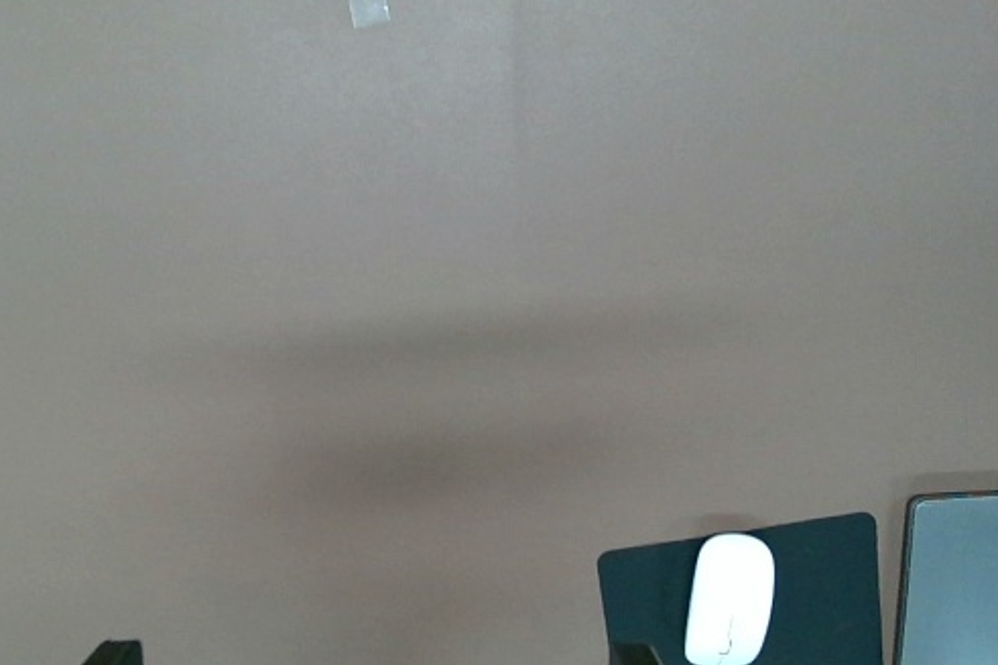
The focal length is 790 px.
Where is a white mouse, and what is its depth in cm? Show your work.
Pixel: (730, 609)
Opposite edges: (692, 596), (771, 606)
Span in pixels = sqrt((771 - 692)^2 + (606 - 596)^2) = 80 px
Physical span: about 5.7 cm
Distance = focal length * physical span / span in pixels = 790 * 5.7 / 80 = 56.3 cm
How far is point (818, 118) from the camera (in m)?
0.507
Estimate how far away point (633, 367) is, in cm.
55.5
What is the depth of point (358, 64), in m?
0.510
